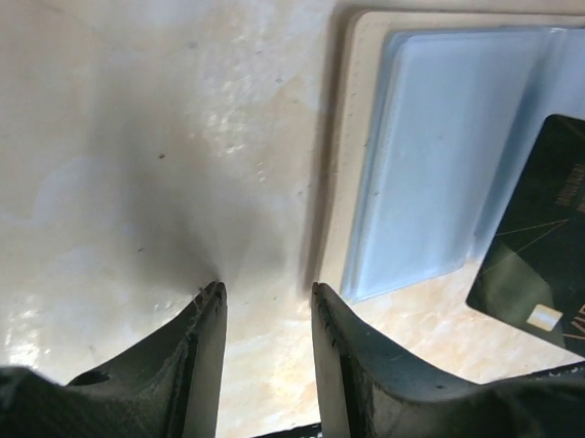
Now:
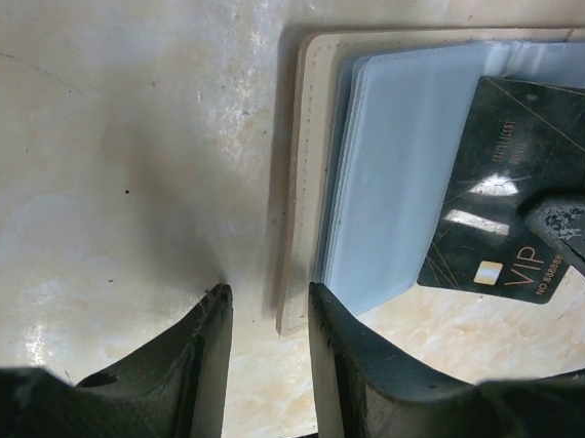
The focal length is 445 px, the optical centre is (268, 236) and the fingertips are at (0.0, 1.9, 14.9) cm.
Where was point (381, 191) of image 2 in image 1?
[419, 168]
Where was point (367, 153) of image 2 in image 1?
[405, 128]
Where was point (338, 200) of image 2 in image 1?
[376, 173]
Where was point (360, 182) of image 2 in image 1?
[398, 156]
